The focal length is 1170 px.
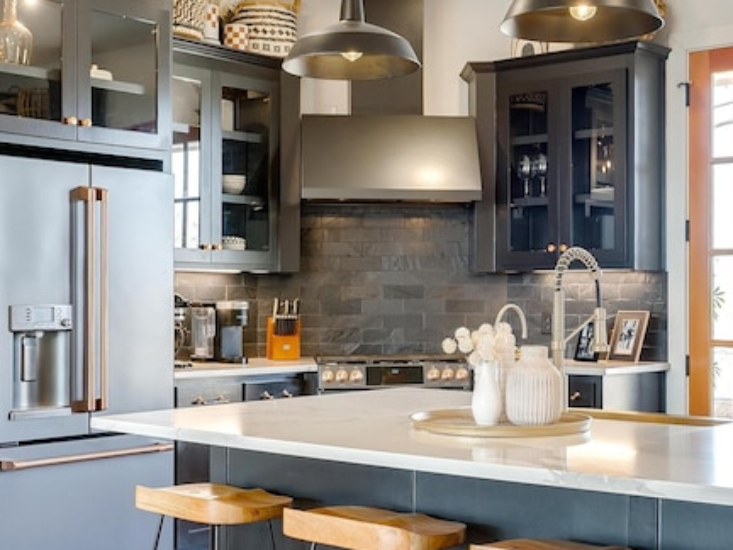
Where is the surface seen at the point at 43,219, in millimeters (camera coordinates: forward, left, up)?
(4477, 1237, 211)

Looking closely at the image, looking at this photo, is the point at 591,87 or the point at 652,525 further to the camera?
the point at 591,87

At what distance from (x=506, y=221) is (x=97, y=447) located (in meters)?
2.45

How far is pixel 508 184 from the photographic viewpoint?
6.02 meters

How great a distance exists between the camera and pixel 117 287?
15.5 feet

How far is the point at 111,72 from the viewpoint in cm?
489

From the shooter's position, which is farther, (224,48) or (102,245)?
(224,48)

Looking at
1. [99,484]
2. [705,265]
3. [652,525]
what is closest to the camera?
[652,525]

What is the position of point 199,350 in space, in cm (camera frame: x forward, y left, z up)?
(570, 81, -37)

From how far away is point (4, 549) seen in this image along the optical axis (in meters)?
4.31

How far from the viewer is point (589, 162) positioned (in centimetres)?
574

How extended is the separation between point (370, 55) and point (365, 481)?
1239 millimetres

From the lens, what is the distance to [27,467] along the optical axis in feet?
14.3

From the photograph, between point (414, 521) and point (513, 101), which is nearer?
point (414, 521)

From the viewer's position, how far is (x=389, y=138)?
597 cm

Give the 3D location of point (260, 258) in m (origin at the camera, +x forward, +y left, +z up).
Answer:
(5.89, 0.53, 0.08)

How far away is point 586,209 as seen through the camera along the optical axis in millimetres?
5755

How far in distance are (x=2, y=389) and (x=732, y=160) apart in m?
3.44

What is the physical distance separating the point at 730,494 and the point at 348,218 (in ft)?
14.0

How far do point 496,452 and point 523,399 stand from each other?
0.37 metres

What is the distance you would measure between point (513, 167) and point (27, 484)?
2.92m

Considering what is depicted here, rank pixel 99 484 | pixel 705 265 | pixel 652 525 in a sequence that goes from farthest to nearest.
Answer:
1. pixel 705 265
2. pixel 99 484
3. pixel 652 525

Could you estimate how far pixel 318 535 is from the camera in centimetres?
283
